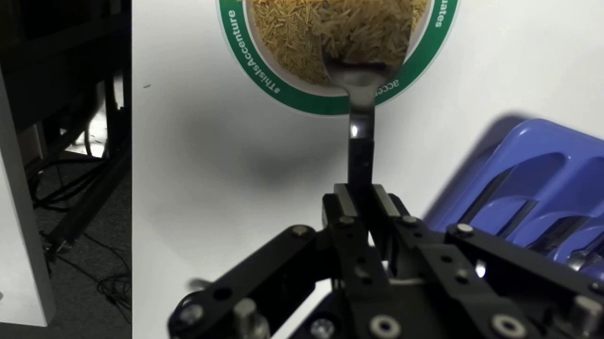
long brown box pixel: no long brown box visible
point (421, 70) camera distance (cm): 24.1
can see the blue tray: yes
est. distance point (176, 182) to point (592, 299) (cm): 34.4
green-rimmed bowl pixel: (325, 105)
